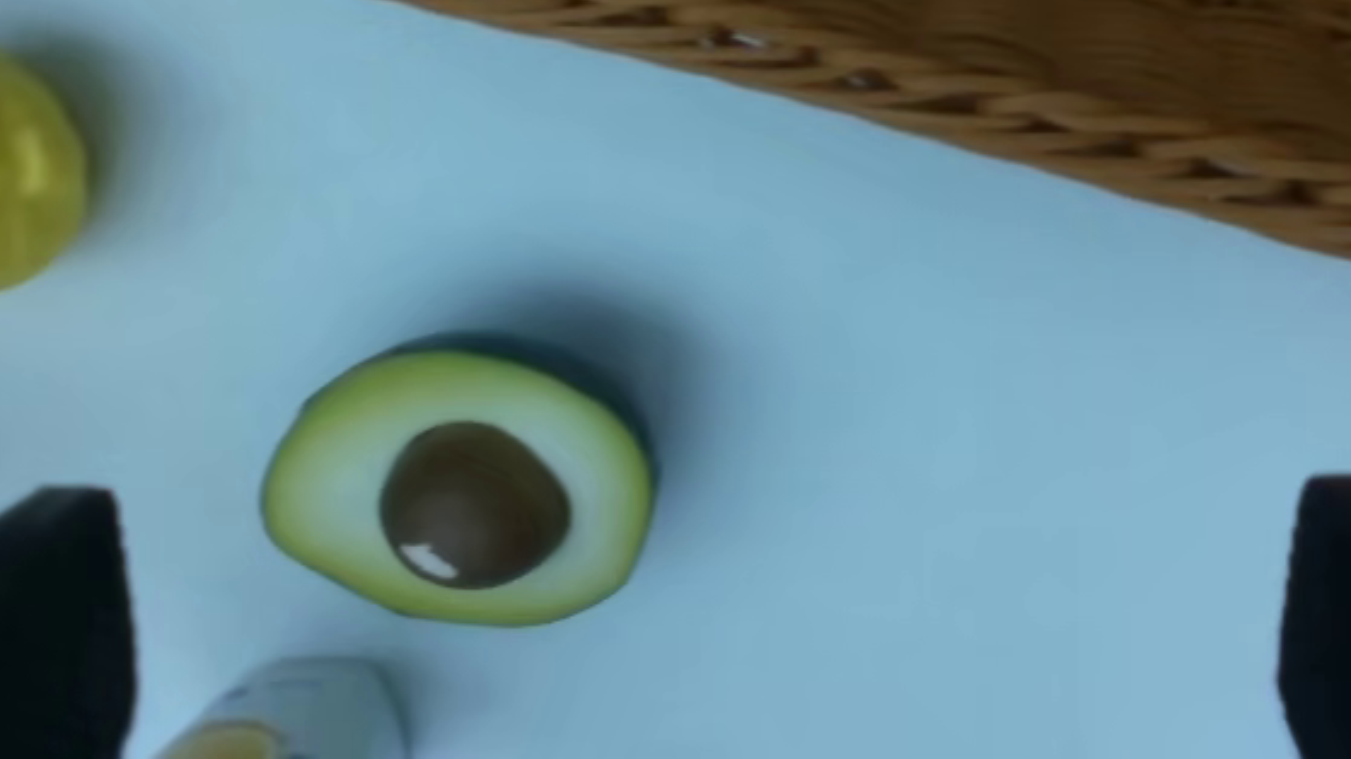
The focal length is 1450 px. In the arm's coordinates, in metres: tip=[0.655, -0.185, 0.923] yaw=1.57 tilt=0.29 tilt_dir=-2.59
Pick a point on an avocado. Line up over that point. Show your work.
Avocado: pixel (460, 484)
Going straight down, the gripper lands at: (832, 198)
Gap right in the image ≈ -0.066 m
Gap up in the image ≈ -0.046 m
Image right, in the arm's axes = (cos(yaw), sin(yaw)) = (cos(1.57), sin(1.57)) = (0.001, 1.000)
Image up, in the arm's axes = (-sin(yaw), cos(yaw)) = (-1.000, 0.001)
Move = gap right × image right + gap up × image up = -0.066 × (0.001, 1.000) + (-0.046) × (-1.000, 0.001) = (0.046, -0.066) m
Goal = tip + move = (0.655, -0.185) + (0.046, -0.066) = (0.701, -0.251) m
Length of the move = √(0.046² + (-0.066)²) = 0.080 m
Already lined up (within 0.02 m)? 0.080 ≥ 0.02, so no
